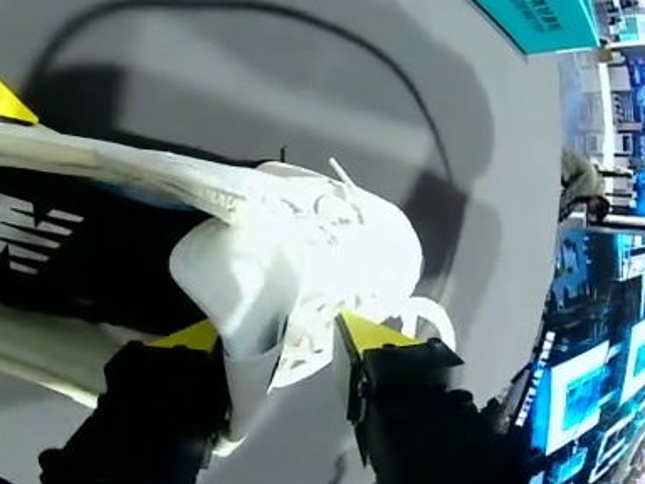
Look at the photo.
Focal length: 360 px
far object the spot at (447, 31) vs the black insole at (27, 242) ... the spot at (447, 31)
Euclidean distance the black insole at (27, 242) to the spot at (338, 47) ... 22.8 centimeters
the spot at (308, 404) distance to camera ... 26.9 centimeters
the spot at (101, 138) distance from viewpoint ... 14.7 centimeters
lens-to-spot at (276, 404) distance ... 24.8 centimeters
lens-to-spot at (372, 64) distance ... 25.1 centimeters
